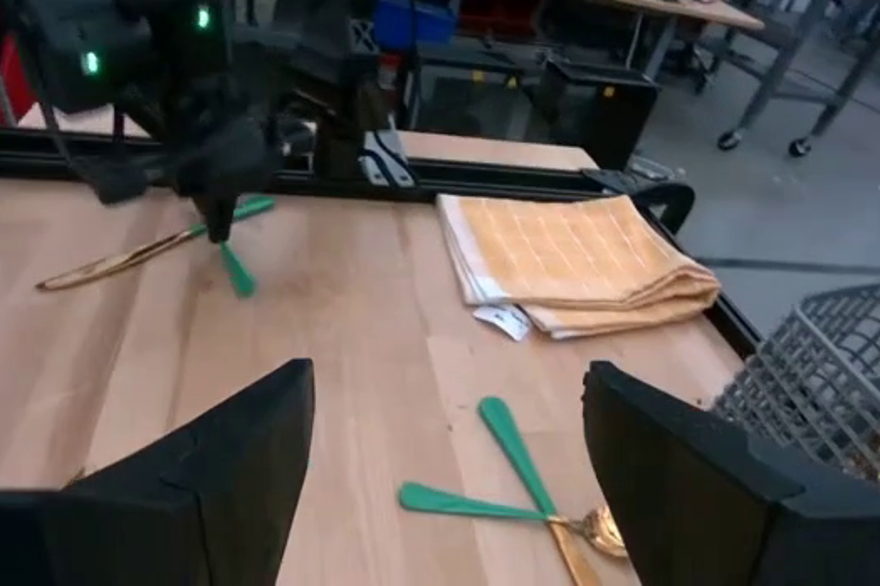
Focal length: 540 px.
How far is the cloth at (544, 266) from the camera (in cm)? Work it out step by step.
True size ~ 24.6 cm
Edge pixels: (453, 266), (707, 268)
Size in pixels = sqrt((707 - 453)**2 + (268 - 266)**2) = 254 px
Distance from the camera = focal length * true size / size in pixels = 540 * 24.6 / 254 = 52.3 cm
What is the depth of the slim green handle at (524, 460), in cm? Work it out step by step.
True size ~ 9.2 cm
Edge pixels: (487, 399), (556, 512)
Size in pixels = sqrt((556 - 487)**2 + (512 - 399)**2) = 132 px
Distance from the camera = focal length * true size / size in pixels = 540 * 9.2 / 132 = 37.6 cm
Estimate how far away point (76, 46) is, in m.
0.313
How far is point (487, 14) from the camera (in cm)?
290.9
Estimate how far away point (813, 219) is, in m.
2.677
